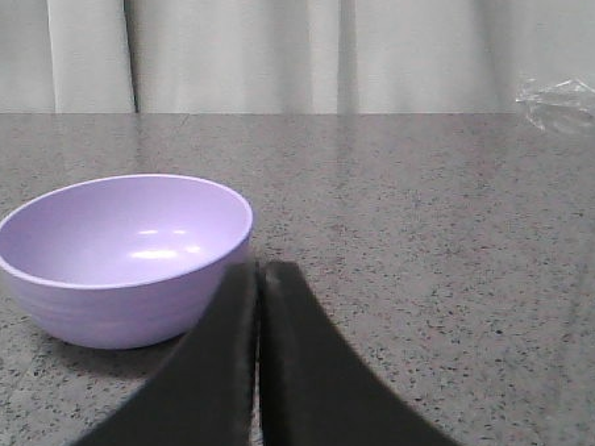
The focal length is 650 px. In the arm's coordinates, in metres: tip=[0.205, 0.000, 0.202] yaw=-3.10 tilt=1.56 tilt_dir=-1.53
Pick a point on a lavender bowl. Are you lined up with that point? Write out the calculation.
Lavender bowl: at (115, 261)
Spot straight below the gripper: below the image
Error right in the image ~ -0.080 m
Error up in the image ~ 0.230 m
Image right, in the arm's axes = (cos(yaw), sin(yaw)) = (cos(-3.10), sin(-3.10)) = (-0.999, -0.042)
Image up, in the arm's axes = (-sin(yaw), cos(yaw)) = (0.042, -0.999)
Move = error right * image right + error up * image up = -0.080 * (-0.999, -0.042) + 0.230 * (0.042, -0.999) = (0.090, -0.226) m
Target = tip + move = (0.205, 0.000) + (0.090, -0.226) = (0.295, -0.226) m
Length of the move = sqrt(0.090**2 + (-0.226)**2) = 0.243 m
Lined up (within 0.02 m)? 0.243 >= 0.02, so no
